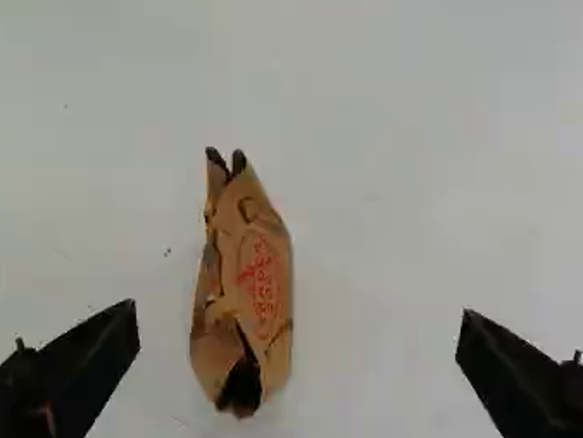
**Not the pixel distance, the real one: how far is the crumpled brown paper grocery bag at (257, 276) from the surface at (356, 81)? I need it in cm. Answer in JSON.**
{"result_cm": 68.4}

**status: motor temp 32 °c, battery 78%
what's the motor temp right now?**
the motor temp is 32 °c.

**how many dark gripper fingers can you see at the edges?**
two

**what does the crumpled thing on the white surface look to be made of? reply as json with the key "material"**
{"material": "paper"}

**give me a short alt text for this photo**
crumpled brown item with red print between gripper fingers

